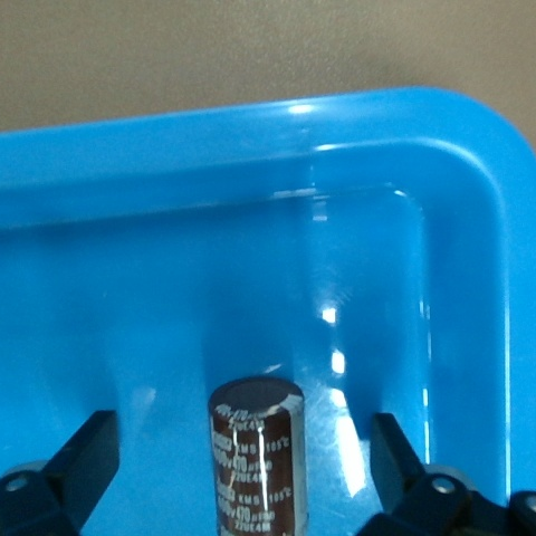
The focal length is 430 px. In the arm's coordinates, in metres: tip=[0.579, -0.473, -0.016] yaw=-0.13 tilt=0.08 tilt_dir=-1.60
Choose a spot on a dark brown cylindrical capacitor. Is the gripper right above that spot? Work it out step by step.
Dark brown cylindrical capacitor: at (257, 412)
Where the gripper would land: (244, 436)
Offset right in the image ~ 0.006 m
Offset up in the image ~ 0.028 m
Image right, in the arm's axes = (cos(yaw), sin(yaw)) = (cos(-0.13), sin(-0.13)) = (0.992, -0.130)
Image up, in the arm's axes = (-sin(yaw), cos(yaw)) = (0.130, 0.992)
Move = offset right * image right + offset up * image up = 0.006 * (0.992, -0.130) + 0.028 * (0.130, 0.992) = (0.010, 0.027) m
Goal = tip + move = (0.579, -0.473) + (0.010, 0.027) = (0.589, -0.446) m
Distance to move = sqrt(0.010**2 + 0.027**2) = 0.029 m
Lined up (within 0.02 m)? 0.029 >= 0.02, so no
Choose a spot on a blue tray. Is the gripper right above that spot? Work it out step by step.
Blue tray: at (346, 245)
Where the gripper would land: (244, 436)
Offset right in the image ~ 0.036 m
Offset up in the image ~ 0.073 m
Image right, in the arm's axes = (cos(yaw), sin(yaw)) = (cos(-0.13), sin(-0.13)) = (0.992, -0.130)
Image up, in the arm's axes = (-sin(yaw), cos(yaw)) = (0.130, 0.992)
Move = offset right * image right + offset up * image up = 0.036 * (0.992, -0.130) + 0.073 * (0.130, 0.992) = (0.045, 0.068) m
Goal = tip + move = (0.579, -0.473) + (0.045, 0.068) = (0.624, -0.405) m
Distance to move = sqrt(0.045**2 + 0.068**2) = 0.082 m
Lined up (within 0.02 m)? 0.082 >= 0.02, so no
